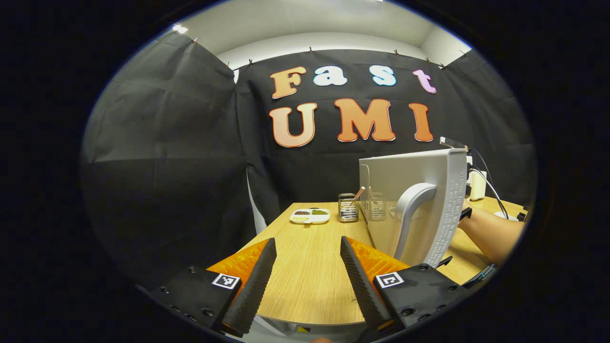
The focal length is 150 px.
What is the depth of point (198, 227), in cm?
57.0
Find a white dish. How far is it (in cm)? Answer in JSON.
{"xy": [314, 218], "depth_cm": 58.3}
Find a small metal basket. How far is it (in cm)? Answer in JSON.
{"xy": [348, 201], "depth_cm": 57.0}
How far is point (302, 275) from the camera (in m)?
0.246
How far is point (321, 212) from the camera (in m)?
0.655
